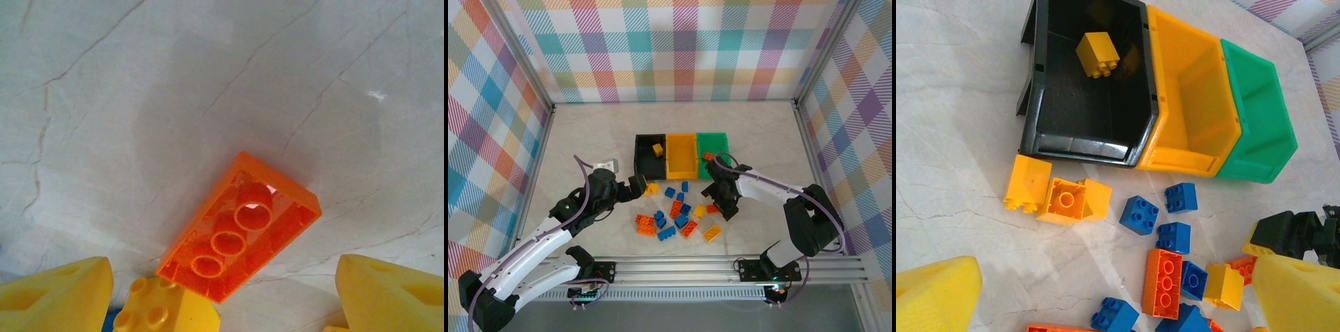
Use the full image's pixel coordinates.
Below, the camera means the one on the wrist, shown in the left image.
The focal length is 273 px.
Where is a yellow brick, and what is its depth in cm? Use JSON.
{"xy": [163, 314], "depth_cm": 10.7}
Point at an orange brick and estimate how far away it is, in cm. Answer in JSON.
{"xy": [239, 228], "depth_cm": 9.7}
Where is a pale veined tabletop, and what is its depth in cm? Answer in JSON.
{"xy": [139, 83], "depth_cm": 8.6}
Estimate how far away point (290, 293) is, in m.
0.127
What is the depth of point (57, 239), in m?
0.130
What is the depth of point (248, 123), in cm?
8.8
